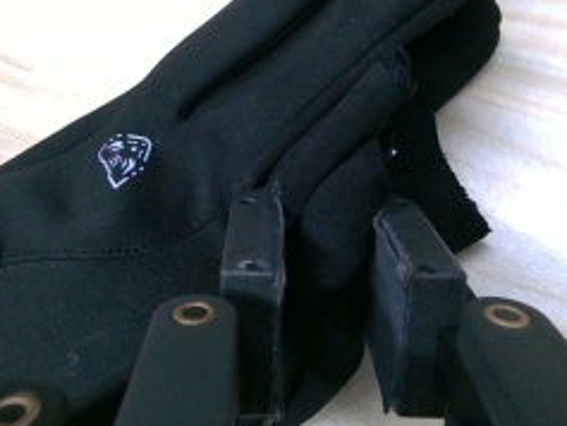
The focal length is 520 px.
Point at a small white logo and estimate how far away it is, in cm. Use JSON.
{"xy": [125, 159], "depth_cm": 12.0}
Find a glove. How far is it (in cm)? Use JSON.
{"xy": [156, 192], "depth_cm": 11.4}
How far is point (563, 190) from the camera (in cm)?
12.1
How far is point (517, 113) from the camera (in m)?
0.131
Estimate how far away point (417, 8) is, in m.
0.090
